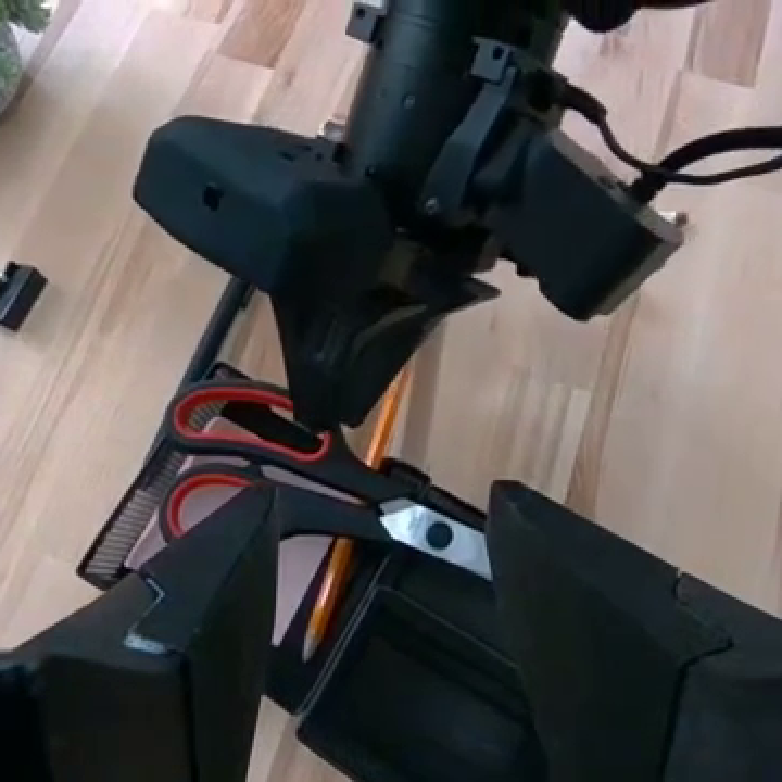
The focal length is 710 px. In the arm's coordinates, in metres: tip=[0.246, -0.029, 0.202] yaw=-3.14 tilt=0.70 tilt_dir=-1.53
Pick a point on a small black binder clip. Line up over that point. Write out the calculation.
Small black binder clip: pixel (5, 287)
Going straight down, the gripper lands at: (375, 607)
Error right in the picture ≈ -0.186 m
Error up in the picture ≈ 0.157 m
Picture right, in the arm's axes = (cos(yaw), sin(yaw)) = (cos(-3.14), sin(-3.14)) = (-1.000, -0.002)
Picture up, in the arm's axes = (-sin(yaw), cos(yaw)) = (0.002, -1.000)
Move = error right × picture right + error up × picture up = -0.186 × (-1.000, -0.002) + 0.157 × (0.002, -1.000) = (0.186, -0.157) m
Goal = tip + move = (0.246, -0.029) + (0.186, -0.157) = (0.432, -0.186) m
Distance to move = √(0.186² + (-0.157)²) = 0.243 m
Lined up before the move (within 0.02 m)? 0.243 ≥ 0.02, so no
